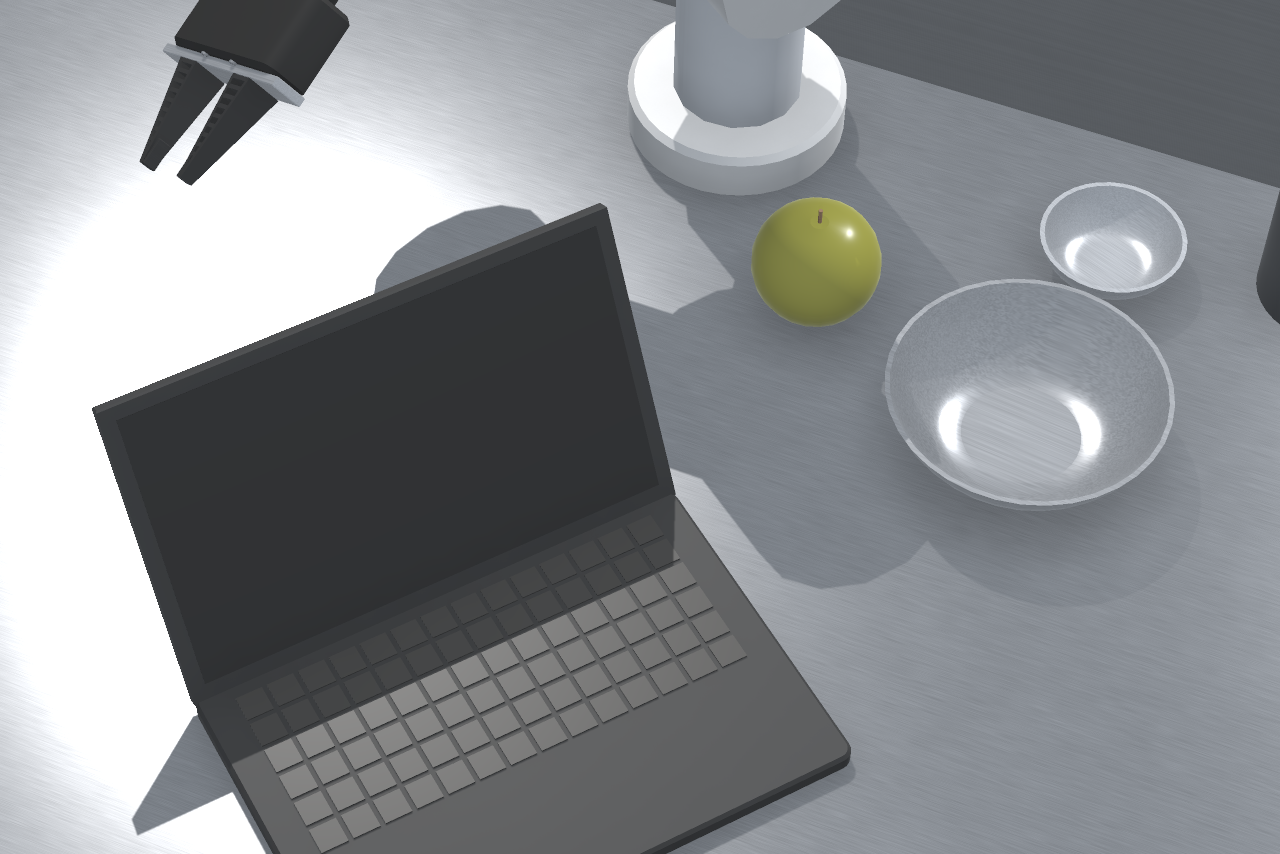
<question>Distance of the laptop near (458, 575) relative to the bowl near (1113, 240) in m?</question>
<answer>0.48 meters</answer>
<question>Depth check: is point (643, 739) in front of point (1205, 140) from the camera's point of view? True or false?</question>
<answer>true</answer>
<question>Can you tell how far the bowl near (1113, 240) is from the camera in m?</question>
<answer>1.88 meters</answer>
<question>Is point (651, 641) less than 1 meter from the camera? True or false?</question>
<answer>false</answer>
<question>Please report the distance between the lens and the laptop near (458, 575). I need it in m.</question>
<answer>1.70 meters</answer>
